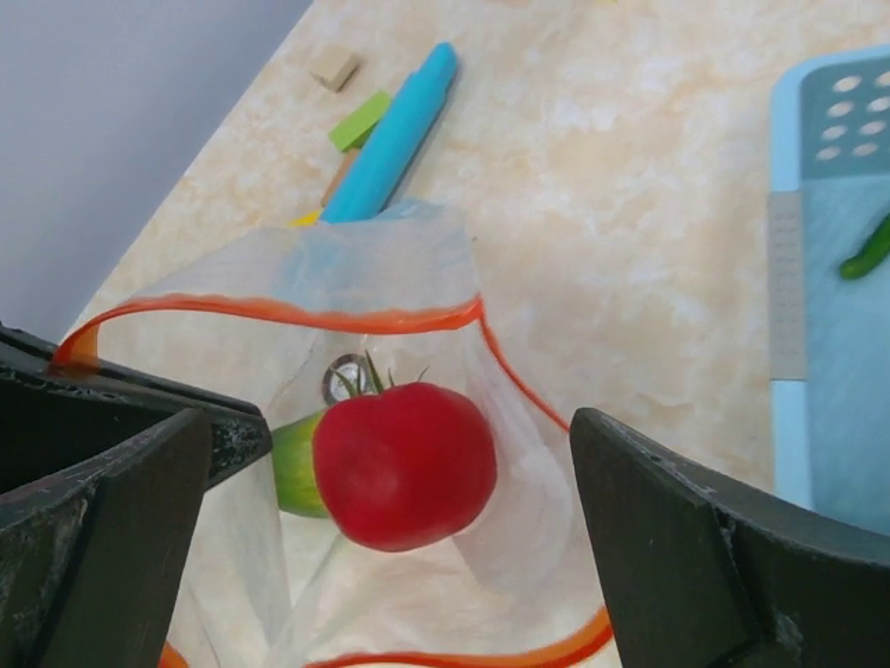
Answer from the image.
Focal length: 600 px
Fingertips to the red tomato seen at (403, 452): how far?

92mm

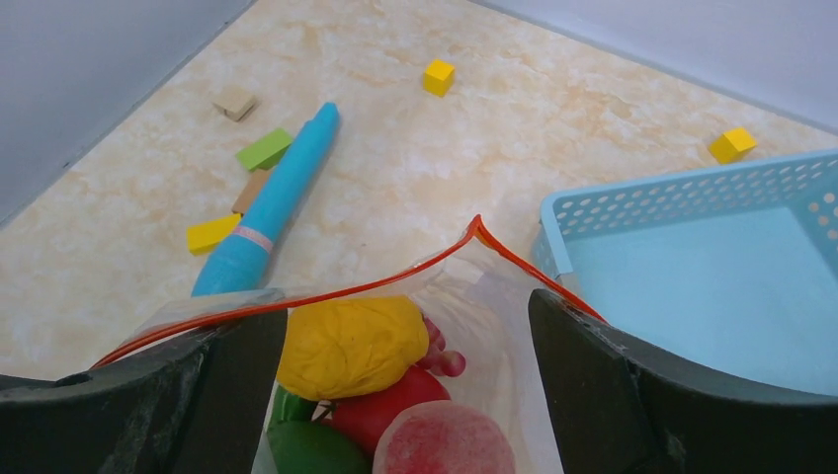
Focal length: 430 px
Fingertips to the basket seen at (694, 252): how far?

357mm

